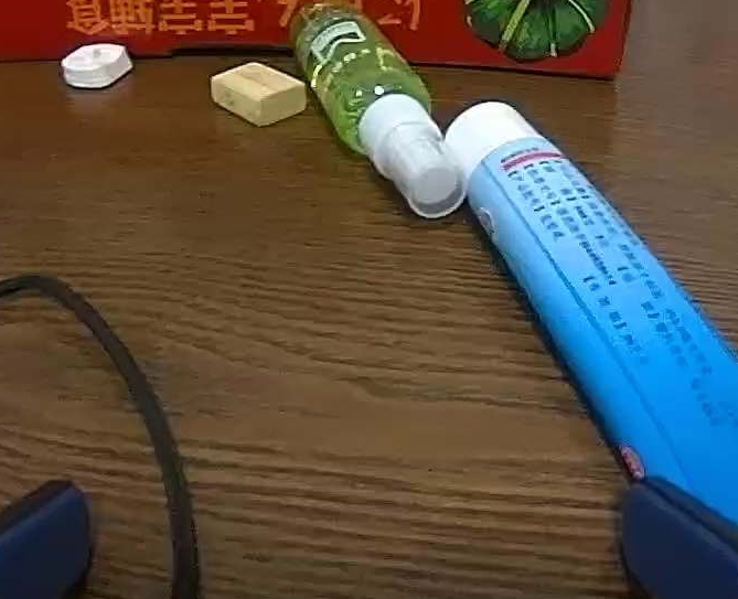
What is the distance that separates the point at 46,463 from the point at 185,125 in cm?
15.8

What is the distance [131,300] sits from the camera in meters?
0.211

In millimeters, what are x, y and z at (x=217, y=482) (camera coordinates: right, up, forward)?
(-31, -38, 165)

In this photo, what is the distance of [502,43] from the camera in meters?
0.319

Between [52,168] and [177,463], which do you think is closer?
[177,463]

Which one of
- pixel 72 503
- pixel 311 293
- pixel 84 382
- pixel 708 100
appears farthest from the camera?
pixel 708 100

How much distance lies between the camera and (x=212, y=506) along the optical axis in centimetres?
16.0

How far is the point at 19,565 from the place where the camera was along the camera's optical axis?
0.104 metres

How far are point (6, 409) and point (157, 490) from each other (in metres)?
0.046

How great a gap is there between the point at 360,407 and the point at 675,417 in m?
0.069

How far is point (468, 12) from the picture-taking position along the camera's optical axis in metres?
0.311

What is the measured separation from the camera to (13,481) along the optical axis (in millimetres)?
163

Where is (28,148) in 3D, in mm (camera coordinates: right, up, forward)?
(-125, 55, 279)

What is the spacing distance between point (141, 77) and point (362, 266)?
6.36 inches

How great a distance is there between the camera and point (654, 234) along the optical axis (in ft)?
0.778

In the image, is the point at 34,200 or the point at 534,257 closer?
the point at 534,257

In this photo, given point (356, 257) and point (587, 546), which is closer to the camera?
point (587, 546)

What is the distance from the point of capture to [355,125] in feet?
0.819

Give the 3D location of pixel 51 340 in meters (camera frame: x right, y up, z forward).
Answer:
(-0.081, -0.010, 0.198)

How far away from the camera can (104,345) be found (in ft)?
0.637

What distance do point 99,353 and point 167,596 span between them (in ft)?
0.236

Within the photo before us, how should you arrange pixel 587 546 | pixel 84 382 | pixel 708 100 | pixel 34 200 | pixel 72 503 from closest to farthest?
pixel 72 503 → pixel 587 546 → pixel 84 382 → pixel 34 200 → pixel 708 100

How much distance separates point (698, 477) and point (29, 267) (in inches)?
7.23
